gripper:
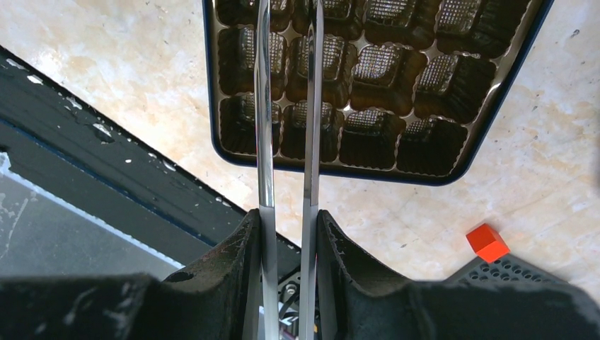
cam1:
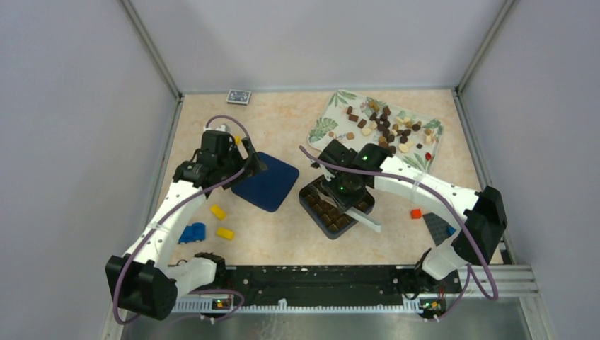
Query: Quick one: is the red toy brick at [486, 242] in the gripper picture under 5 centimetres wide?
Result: Yep
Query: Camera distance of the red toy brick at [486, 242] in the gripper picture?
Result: 30.8 centimetres, roughly.
